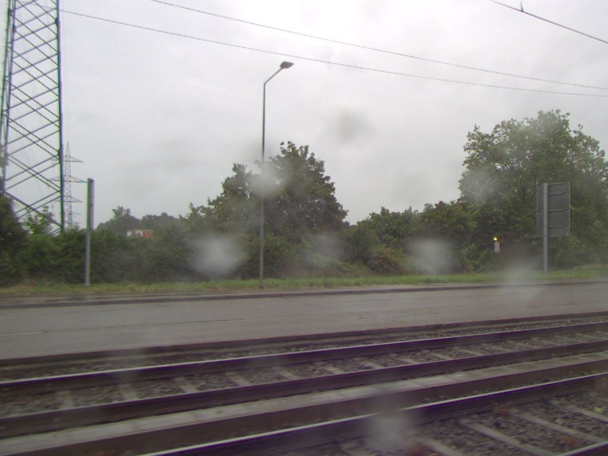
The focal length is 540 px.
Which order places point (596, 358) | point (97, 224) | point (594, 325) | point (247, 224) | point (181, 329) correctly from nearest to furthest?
point (596, 358) < point (181, 329) < point (594, 325) < point (97, 224) < point (247, 224)

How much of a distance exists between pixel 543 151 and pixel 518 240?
8556 millimetres

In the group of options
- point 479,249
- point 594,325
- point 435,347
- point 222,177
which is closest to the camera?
point 435,347

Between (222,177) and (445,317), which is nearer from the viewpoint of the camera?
(445,317)

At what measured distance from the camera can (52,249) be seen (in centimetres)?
2105

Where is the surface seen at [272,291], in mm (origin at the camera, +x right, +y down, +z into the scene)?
(-1103, 2216, 19609)

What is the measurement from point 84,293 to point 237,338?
45.0ft

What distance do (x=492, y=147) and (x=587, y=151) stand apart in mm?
11197

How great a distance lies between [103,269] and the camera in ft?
73.7

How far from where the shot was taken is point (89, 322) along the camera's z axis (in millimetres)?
11575

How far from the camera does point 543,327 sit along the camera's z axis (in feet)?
33.7

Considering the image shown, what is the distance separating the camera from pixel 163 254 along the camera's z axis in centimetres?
2380

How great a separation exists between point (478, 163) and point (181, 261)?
38.0 metres

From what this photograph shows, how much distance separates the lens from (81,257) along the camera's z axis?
21.4 metres

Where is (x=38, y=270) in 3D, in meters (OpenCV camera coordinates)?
(-9.82, 1.54, 20.83)

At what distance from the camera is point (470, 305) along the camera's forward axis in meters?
14.5

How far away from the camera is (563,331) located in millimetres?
10339

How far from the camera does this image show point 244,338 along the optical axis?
27.8 ft

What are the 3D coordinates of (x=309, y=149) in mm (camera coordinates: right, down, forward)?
(448, -5253, 37526)

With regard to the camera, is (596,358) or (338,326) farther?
(338,326)

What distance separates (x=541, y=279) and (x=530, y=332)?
1804 centimetres

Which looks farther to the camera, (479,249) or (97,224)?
(479,249)

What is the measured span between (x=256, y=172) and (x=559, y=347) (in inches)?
1145
